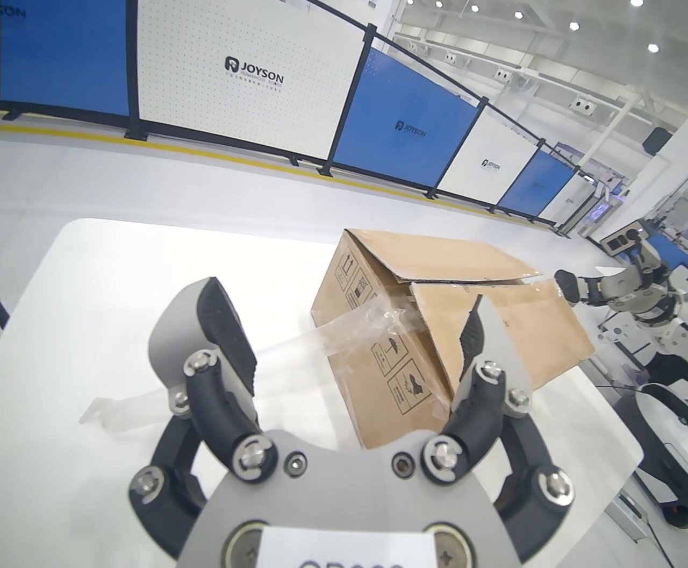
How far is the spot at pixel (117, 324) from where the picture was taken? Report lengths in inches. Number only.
11.3
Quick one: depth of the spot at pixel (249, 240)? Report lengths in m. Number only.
0.478
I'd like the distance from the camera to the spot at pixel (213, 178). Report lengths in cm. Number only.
171.7
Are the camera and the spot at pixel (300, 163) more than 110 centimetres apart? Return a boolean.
True
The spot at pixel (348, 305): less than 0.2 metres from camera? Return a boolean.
False
